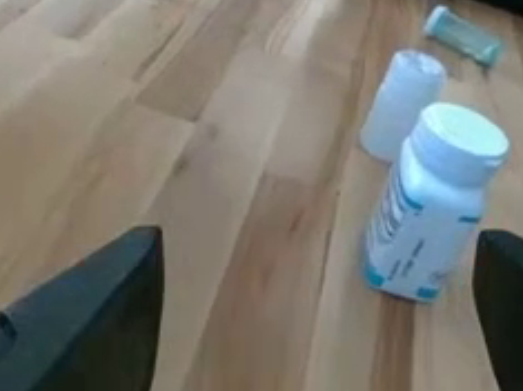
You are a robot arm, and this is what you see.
Does the right half of the photo contain more or less of the white cap @ (457, 141) than the left half? Return JSON. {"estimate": "more"}
In image coordinates where y increases downward, which object has the bigger y value: the white cap @ (457, 141) or the white jar @ (428, 214)? Return JSON. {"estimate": "the white jar"}
